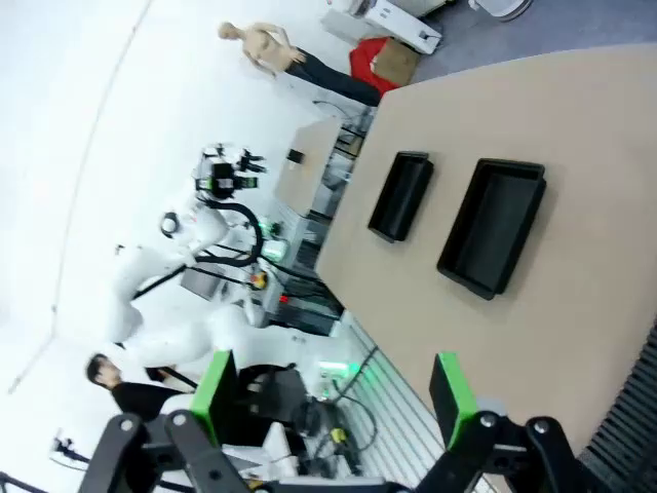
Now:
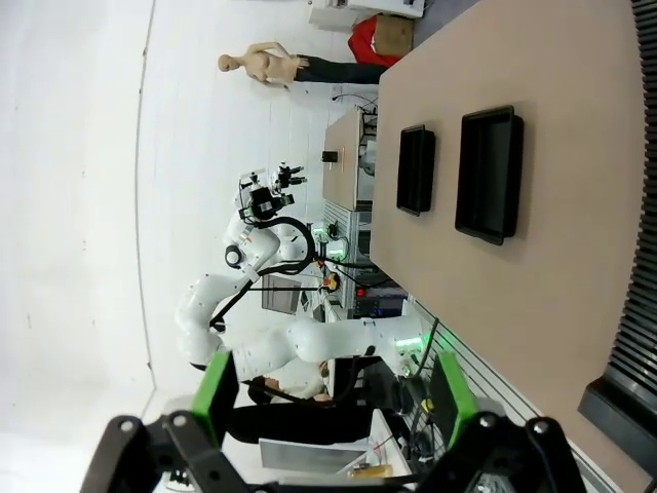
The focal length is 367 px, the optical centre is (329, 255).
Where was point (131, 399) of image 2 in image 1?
[26, 339]
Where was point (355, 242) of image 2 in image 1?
[296, 249]
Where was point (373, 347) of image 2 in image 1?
[296, 363]
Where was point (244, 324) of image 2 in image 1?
[158, 297]
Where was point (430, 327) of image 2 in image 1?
[362, 357]
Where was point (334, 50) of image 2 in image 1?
[333, 56]
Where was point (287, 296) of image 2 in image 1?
[209, 281]
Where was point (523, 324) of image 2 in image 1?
[489, 385]
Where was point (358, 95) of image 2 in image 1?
[339, 107]
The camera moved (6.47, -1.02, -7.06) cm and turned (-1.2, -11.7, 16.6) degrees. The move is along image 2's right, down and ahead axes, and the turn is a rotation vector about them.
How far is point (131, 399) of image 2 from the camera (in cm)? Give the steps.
Match in image 1: (26, 339)
Lens distortion: too large to triangulate
Depth by eye ~ 299.1 cm
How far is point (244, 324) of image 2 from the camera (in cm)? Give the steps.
Match in image 1: (158, 297)
Lens distortion: too large to triangulate
Depth by eye ~ 360.7 cm
